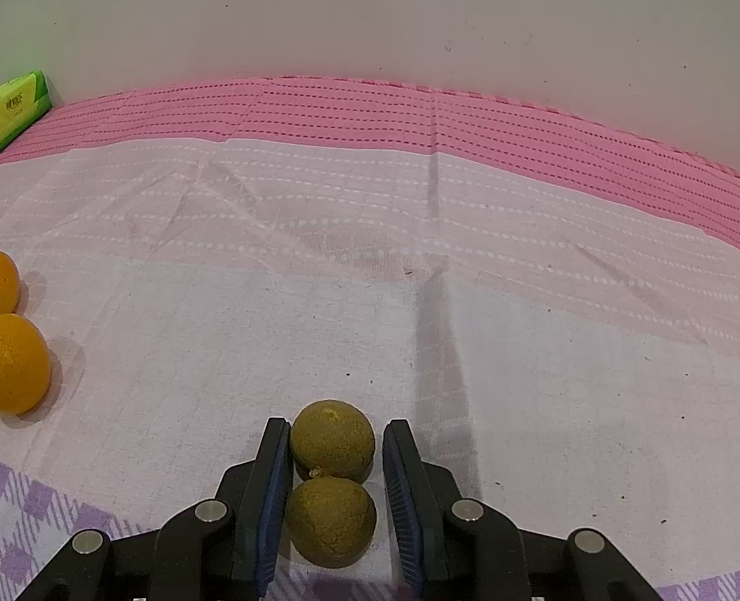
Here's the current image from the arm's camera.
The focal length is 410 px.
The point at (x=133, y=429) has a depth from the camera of 12 cm.
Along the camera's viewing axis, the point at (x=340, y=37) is 33 cm out.
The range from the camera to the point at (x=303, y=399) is 13 cm.
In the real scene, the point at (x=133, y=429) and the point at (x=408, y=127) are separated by 26 cm, point to point.
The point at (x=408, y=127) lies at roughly 29 cm from the camera.
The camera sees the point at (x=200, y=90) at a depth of 34 cm.
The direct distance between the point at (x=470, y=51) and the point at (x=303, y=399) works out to 35 cm.
